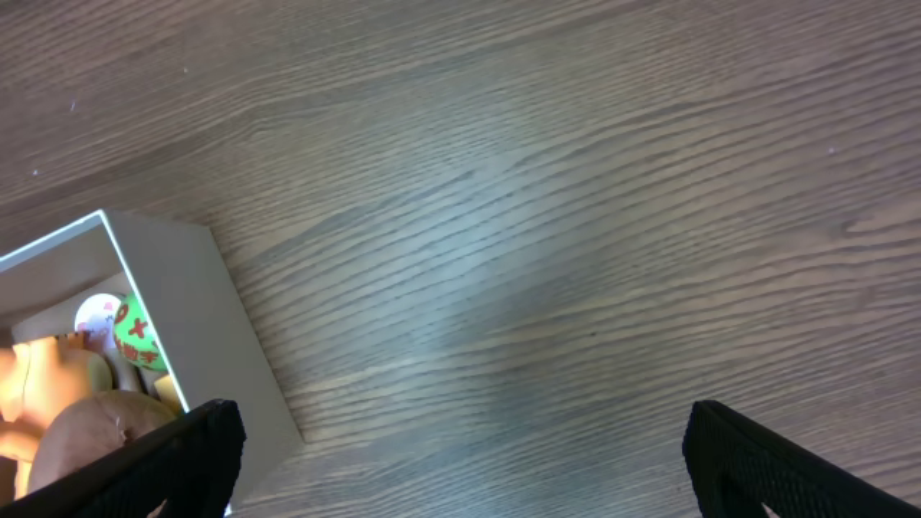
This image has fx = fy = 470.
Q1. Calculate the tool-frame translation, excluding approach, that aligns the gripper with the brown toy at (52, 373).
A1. 266 mm left, 124 mm down

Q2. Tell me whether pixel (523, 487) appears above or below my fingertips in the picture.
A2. Below

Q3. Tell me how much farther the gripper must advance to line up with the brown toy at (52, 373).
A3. 170 mm

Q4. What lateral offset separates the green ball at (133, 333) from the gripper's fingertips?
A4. 208 mm left

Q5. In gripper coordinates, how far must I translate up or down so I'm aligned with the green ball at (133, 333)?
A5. 96 mm down

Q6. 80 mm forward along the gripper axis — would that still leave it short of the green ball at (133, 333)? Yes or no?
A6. Yes

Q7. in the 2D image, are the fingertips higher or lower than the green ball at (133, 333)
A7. Lower

